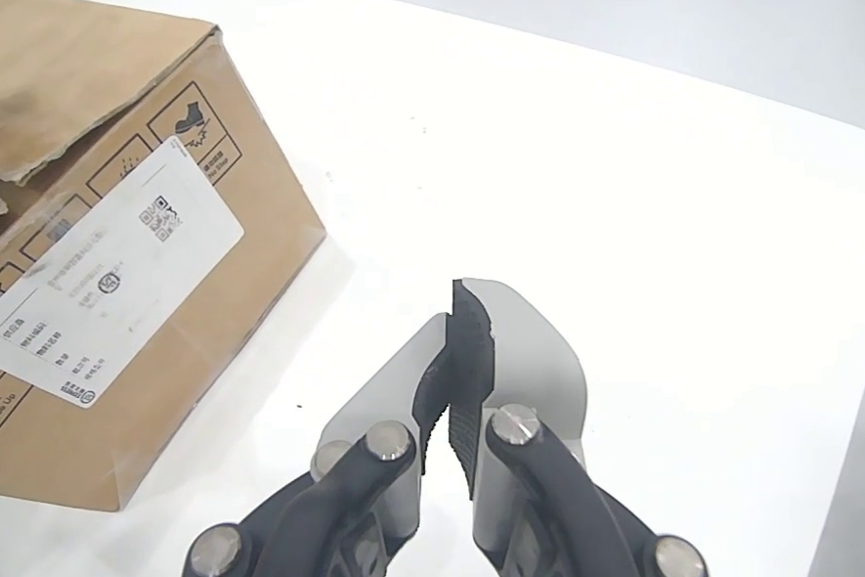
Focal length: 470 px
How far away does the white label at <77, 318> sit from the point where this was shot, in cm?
Roughly 22.2 centimetres from the viewpoint.
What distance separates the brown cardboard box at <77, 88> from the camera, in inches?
About 8.6 inches.
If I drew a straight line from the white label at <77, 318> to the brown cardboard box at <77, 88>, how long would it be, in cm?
They're about 11.1 centimetres apart.
